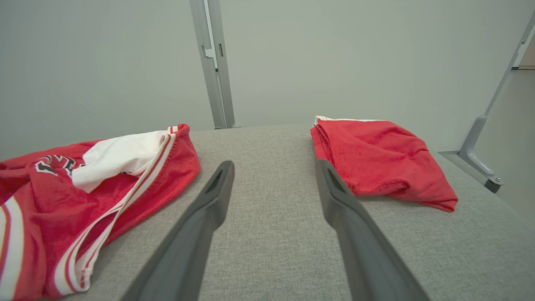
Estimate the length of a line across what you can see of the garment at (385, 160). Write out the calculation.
True size ≈ 15.7 cm
Edge pixels: (314, 148), (441, 170)
Size in pixels = sqrt((441 - 314)^2 + (170 - 148)^2) = 129 px
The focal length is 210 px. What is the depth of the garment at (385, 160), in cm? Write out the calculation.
Distance from the camera = focal length * true size / size in pixels = 210 * 15.7 / 129 = 25.6 cm
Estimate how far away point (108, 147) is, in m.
0.262
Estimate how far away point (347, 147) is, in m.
0.267
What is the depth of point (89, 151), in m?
0.264
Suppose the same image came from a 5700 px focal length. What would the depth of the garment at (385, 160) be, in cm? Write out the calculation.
Distance from the camera = focal length * true size / size in pixels = 5700 * 15.7 / 129 = 693.7 cm
